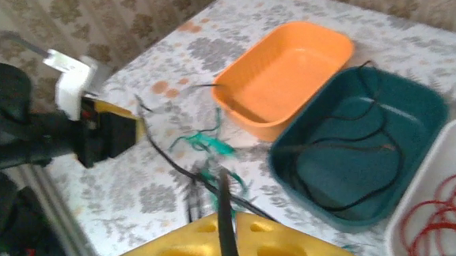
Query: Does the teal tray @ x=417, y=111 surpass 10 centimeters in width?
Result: Yep
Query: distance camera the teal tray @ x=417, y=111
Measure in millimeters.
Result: 455
